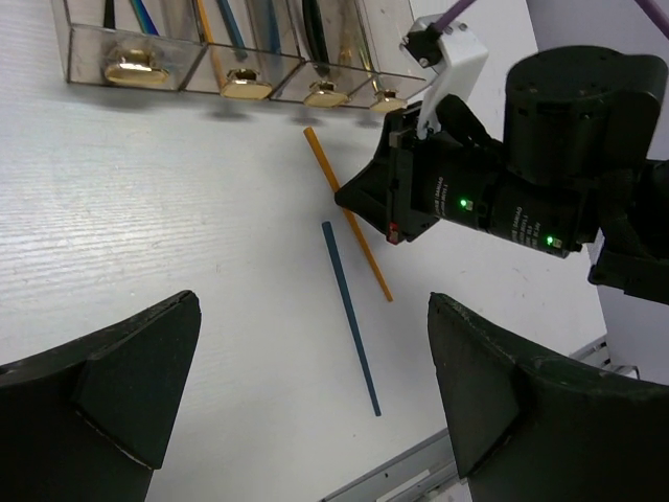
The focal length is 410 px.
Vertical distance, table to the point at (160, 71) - 3.8 cm
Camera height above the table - 30.8 cm
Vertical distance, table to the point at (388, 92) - 4.2 cm
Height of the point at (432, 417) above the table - 0.0 cm
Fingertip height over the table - 18.2 cm
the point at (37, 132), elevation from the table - 0.0 cm
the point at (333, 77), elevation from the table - 5.1 cm
